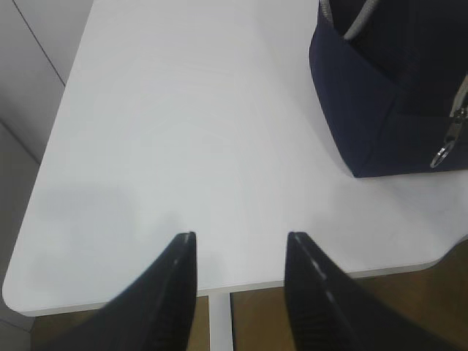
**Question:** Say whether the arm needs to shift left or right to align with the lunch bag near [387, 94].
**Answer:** Right.

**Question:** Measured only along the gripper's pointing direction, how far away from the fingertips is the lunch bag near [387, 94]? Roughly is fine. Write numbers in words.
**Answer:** Eighteen centimetres.

